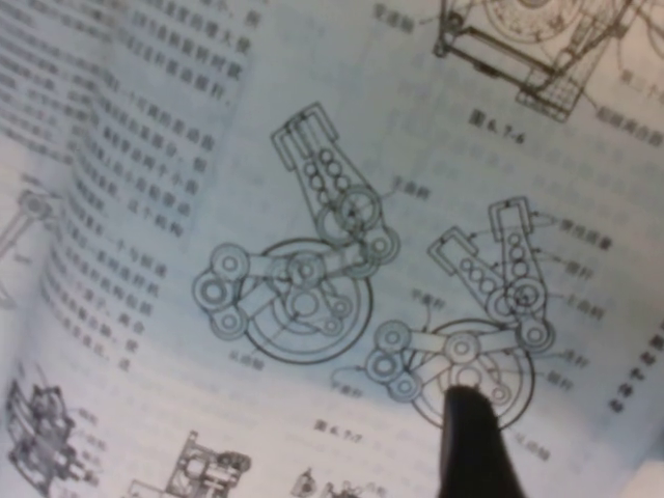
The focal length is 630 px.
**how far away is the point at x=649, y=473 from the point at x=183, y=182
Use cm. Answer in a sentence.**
I'd say 12.2 cm.

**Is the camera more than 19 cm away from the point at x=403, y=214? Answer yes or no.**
no

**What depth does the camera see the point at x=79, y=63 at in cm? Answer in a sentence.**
It's roughly 16.1 cm from the lens.

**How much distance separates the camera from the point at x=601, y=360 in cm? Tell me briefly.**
Roughly 13.6 cm.

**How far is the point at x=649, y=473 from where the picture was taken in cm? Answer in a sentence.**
It's about 13.9 cm away.

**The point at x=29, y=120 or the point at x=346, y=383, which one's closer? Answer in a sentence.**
That's the point at x=346, y=383.

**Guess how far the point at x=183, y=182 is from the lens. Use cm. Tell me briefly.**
Roughly 14.2 cm.

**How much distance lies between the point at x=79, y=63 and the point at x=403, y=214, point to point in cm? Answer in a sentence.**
I get 9.2 cm.

